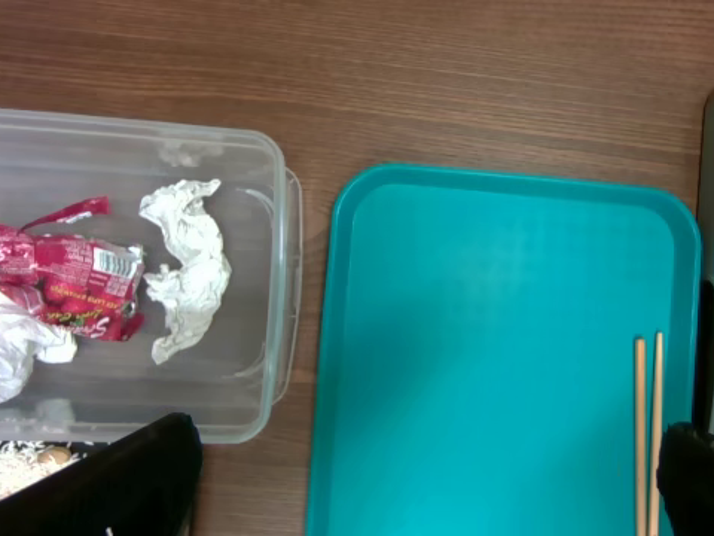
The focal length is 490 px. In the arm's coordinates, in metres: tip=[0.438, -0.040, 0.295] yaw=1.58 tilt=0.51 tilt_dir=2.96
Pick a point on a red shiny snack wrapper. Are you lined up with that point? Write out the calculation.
Red shiny snack wrapper: pixel (67, 276)
Going straight down, the gripper lands at: (390, 327)
Gap right in the image ~ -0.237 m
Gap up in the image ~ 0.038 m
Image right, in the arm's axes = (cos(yaw), sin(yaw)) = (cos(1.58), sin(1.58)) = (-0.009, 1.000)
Image up, in the arm's axes = (-sin(yaw), cos(yaw)) = (-1.000, -0.009)
Move = gap right * image right + gap up * image up = -0.237 * (-0.009, 1.000) + 0.038 * (-1.000, -0.009) = (-0.036, -0.237) m
Target = tip + move = (0.438, -0.040) + (-0.036, -0.237) = (0.402, -0.277) m
Length of the move = sqrt((-0.036)**2 + (-0.237)**2) = 0.240 m
Lined up (within 0.02 m)? 0.240 >= 0.02, so no
